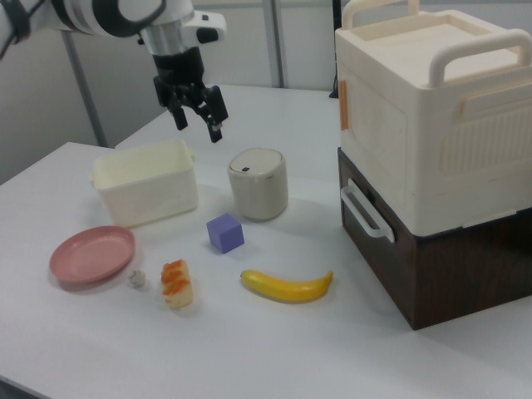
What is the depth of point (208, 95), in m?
0.80
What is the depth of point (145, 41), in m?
0.77
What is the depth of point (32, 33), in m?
0.70
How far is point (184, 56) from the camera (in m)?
0.79
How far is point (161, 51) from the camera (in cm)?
76.9
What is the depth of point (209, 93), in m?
0.80
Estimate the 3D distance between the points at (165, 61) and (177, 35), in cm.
5.0
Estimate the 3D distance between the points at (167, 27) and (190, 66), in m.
0.07
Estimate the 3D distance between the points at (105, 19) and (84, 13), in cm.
3.2
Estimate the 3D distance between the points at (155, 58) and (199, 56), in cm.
7.0
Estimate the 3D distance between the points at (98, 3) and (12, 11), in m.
0.12
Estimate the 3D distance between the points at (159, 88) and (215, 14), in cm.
17.1
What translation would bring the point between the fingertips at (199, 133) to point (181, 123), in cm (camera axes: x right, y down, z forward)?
-3.6, -2.1, 1.7
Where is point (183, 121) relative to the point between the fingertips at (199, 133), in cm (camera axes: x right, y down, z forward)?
-3.3, -2.4, 1.9
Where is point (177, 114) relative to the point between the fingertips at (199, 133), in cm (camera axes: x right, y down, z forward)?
-4.1, -3.5, 0.3
